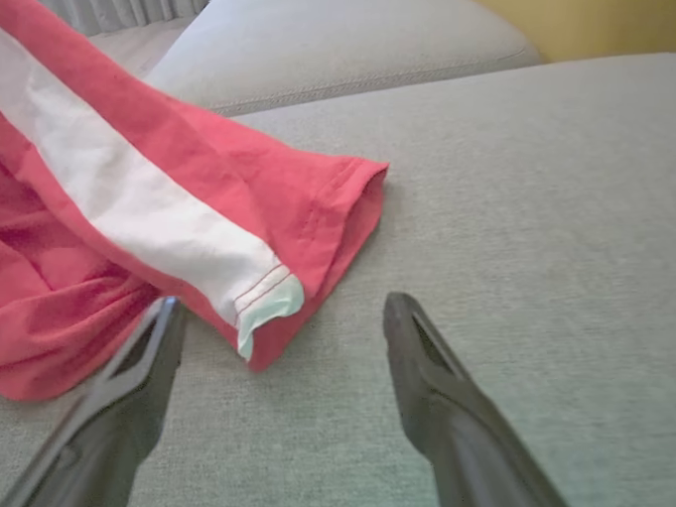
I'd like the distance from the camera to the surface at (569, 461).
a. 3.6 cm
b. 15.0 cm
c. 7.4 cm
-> b. 15.0 cm
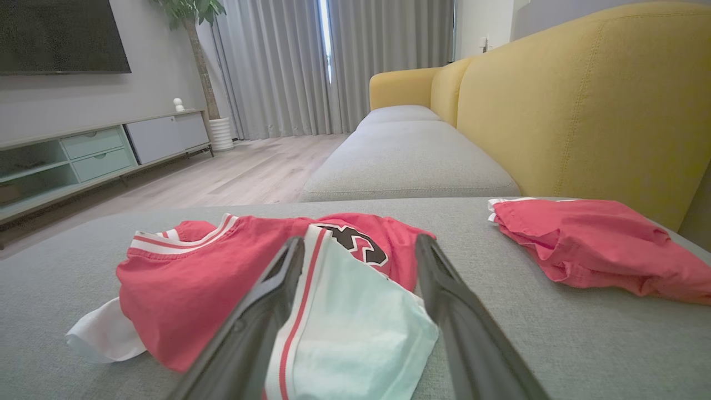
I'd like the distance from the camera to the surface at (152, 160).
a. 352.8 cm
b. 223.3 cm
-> b. 223.3 cm
